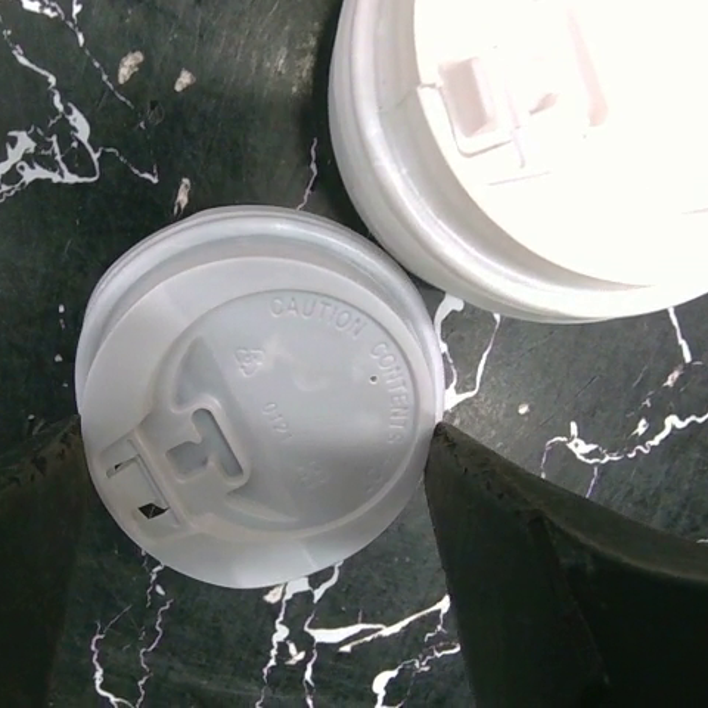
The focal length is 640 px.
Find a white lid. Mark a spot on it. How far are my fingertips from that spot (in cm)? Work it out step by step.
Where the fingertips would meet: at (258, 436), depth ≈ 14.9 cm
White lid: at (260, 375), depth ≈ 13.6 cm
Forward = object depth - fingertip depth = 13.6 - 14.9 = -1.3 cm
Right of the fingertips ≈ 0.1 cm
Down from the fingertips ≈ -1.4 cm
Total distance = sqrt(forward^2 + right^2 + down^2) = sqrt((-1.3)^2 + 0.1^2 + (-1.4)^2) = 1.9 cm
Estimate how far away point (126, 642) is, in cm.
18.2
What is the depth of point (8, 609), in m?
0.10
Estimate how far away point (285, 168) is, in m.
0.14
